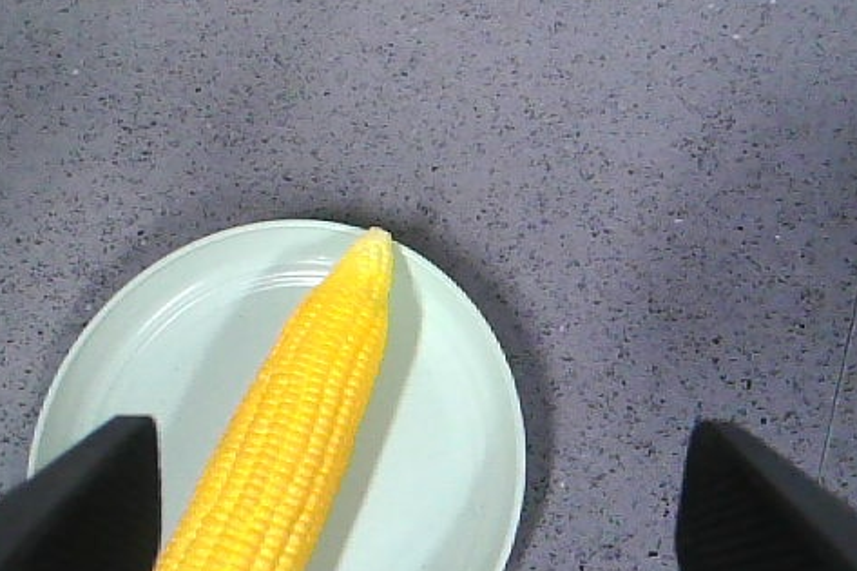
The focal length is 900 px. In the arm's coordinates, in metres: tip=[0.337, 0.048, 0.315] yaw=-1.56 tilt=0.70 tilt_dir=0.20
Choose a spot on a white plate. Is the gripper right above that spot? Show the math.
White plate: at (410, 561)
Where the gripper would land: (506, 534)
Error right in the picture ≈ -0.038 m
Error up in the picture ≈ -0.010 m
Picture right, in the arm's axes = (cos(yaw), sin(yaw)) = (cos(-1.56), sin(-1.56)) = (0.011, -1.000)
Picture up, in the arm's axes = (-sin(yaw), cos(yaw)) = (1.000, 0.011)
Move = error right × picture right + error up × picture up = -0.038 × (0.011, -1.000) + (-0.010) × (1.000, 0.011) = (-0.010, 0.038) m
New position = tip + move = (0.337, 0.048) + (-0.010, 0.038) = (0.327, 0.086) m
Length of the move = √((-0.010)² + 0.038²) = 0.039 m
Lined up (within 0.02 m)? 0.039 ≥ 0.02, so no
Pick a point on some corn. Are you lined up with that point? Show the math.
Corn: at (232, 564)
Where the gripper would land: (506, 534)
Error right in the picture ≈ -0.093 m
Error up in the picture ≈ -0.012 m
Picture right, in the arm's axes = (cos(yaw), sin(yaw)) = (cos(-1.56), sin(-1.56)) = (0.011, -1.000)
Picture up, in the arm's axes = (-sin(yaw), cos(yaw)) = (1.000, 0.011)
Move = error right × picture right + error up × picture up = -0.093 × (0.011, -1.000) + (-0.012) × (1.000, 0.011) = (-0.013, 0.093) m
New position = tip + move = (0.337, 0.048) + (-0.013, 0.093) = (0.324, 0.141) m
Length of the move = √((-0.013)² + 0.093²) = 0.094 m
Lined up (within 0.02 m)? 0.094 ≥ 0.02, so no
